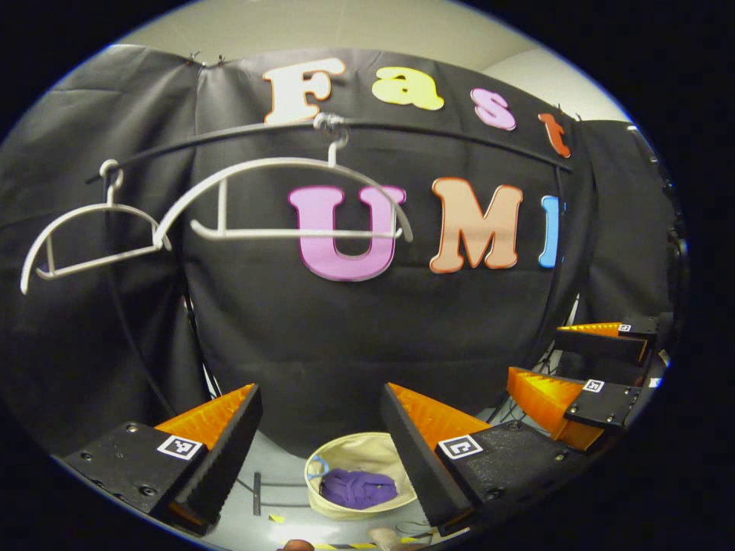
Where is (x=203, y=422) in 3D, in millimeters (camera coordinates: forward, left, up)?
(67, 65, -72)

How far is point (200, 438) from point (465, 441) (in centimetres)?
9.6

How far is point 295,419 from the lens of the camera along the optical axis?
0.61 m

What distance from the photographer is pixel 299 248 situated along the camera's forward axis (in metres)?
0.48

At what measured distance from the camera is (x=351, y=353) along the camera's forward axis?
566 mm

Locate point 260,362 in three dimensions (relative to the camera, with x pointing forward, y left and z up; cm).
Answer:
(53.5, 26.0, -25.1)

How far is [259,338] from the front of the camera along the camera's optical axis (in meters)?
0.52

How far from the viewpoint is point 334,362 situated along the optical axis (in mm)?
565

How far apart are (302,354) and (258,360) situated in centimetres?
11.6

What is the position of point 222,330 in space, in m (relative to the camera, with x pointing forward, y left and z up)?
(0.505, 0.348, -0.154)

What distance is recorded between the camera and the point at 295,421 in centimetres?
61.6

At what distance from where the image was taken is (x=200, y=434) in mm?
59

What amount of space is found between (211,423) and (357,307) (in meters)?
0.47

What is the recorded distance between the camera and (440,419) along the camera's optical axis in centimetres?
8.9

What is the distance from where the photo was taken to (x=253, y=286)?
488 millimetres
